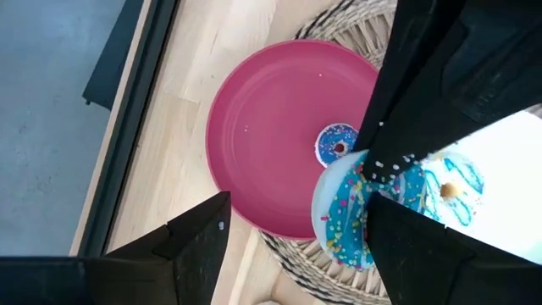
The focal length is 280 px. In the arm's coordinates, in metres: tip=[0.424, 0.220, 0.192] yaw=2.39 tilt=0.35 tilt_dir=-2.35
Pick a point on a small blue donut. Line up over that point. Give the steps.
Small blue donut: at (338, 144)
Going straight down, the gripper lands at: (282, 174)
Error right in the picture ≈ 0.056 m
Error up in the picture ≈ 0.031 m
Picture right, in the arm's axes = (cos(yaw), sin(yaw)) = (cos(2.39), sin(2.39)) = (-0.731, 0.683)
Picture up, in the arm's axes = (-sin(yaw), cos(yaw)) = (-0.683, -0.731)
Move = error right × picture right + error up × picture up = 0.056 × (-0.731, 0.683) + 0.031 × (-0.683, -0.731) = (-0.062, 0.016) m
New position = tip + move = (0.424, 0.220) + (-0.062, 0.016) = (0.362, 0.236) m
Distance to move = √((-0.062)² + 0.016²) = 0.064 m
Lined up before the move (within 0.02 m)? 0.064 ≥ 0.02, so no
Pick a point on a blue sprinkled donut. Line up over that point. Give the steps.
Blue sprinkled donut: at (346, 215)
Going straight down, the gripper lands at: (282, 174)
Error right in the picture ≈ 0.017 m
Error up in the picture ≈ -0.003 m
Picture right, in the arm's axes = (cos(yaw), sin(yaw)) = (cos(2.39), sin(2.39)) = (-0.731, 0.683)
Picture up, in the arm's axes = (-sin(yaw), cos(yaw)) = (-0.683, -0.731)
Move = error right × picture right + error up × picture up = 0.017 × (-0.731, 0.683) + (-0.003) × (-0.683, -0.731) = (-0.010, 0.014) m
New position = tip + move = (0.424, 0.220) + (-0.010, 0.014) = (0.414, 0.234) m
Distance to move = √((-0.010)² + 0.014²) = 0.017 m
Lined up before the move (within 0.02 m)? 0.017 < 0.02, so yes
